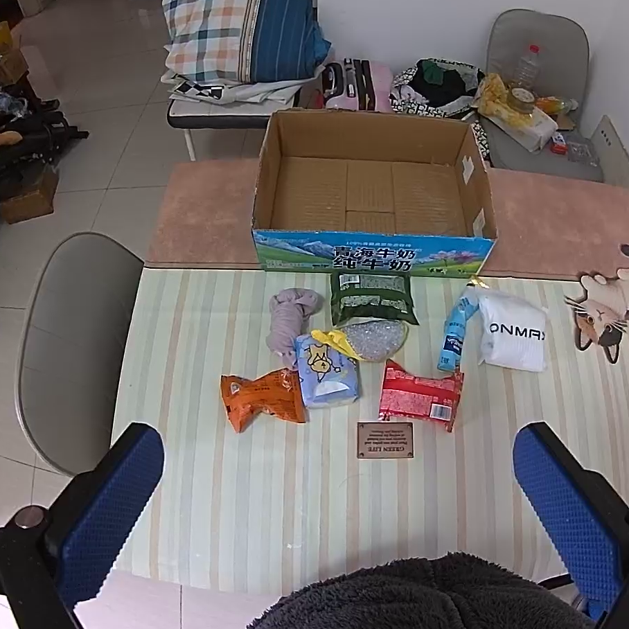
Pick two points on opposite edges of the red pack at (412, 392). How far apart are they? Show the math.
Real span ≈ 10.4 cm
Endpoints: (382, 387), (458, 402)
Apparent span = √((458 − 382)² + (402 − 387)²) = 77 px
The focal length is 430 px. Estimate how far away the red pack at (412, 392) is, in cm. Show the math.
Distance from the camera = focal length × real span / apparent span = 430 × 10.4 / 77 = 58.1 cm
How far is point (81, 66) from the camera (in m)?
2.137
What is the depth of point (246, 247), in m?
0.662
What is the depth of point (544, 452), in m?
0.095
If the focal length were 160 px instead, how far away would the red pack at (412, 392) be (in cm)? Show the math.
Distance from the camera = focal length × real span / apparent span = 160 × 10.4 / 77 = 21.6 cm
